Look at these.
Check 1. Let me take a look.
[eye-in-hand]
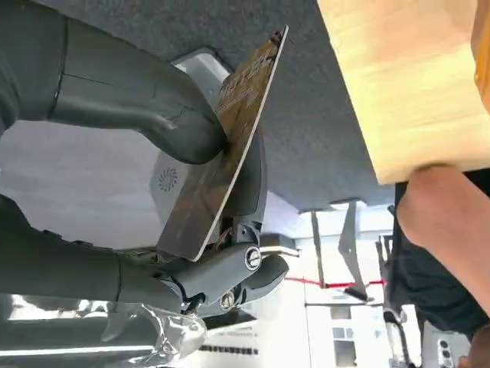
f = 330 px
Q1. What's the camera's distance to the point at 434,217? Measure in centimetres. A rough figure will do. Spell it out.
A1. forty-eight centimetres

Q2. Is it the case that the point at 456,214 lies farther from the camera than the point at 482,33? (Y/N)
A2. Y

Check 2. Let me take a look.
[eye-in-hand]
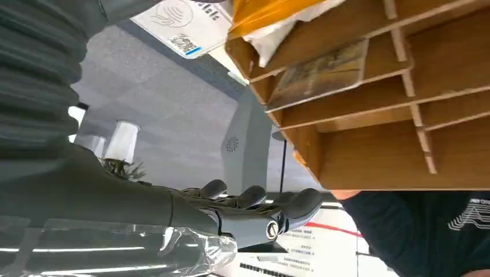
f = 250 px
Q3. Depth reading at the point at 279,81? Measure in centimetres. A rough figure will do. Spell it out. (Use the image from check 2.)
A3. twenty-one centimetres

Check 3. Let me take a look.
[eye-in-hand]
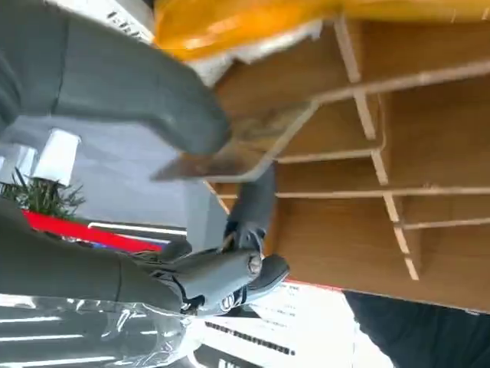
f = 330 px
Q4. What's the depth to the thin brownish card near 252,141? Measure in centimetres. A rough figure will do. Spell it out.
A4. fourteen centimetres

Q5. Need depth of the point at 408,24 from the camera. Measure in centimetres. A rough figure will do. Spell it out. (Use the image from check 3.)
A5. thirteen centimetres

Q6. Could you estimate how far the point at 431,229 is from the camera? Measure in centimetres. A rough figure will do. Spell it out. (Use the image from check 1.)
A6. forty-eight centimetres

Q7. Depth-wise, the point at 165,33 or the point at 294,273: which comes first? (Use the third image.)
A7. the point at 165,33

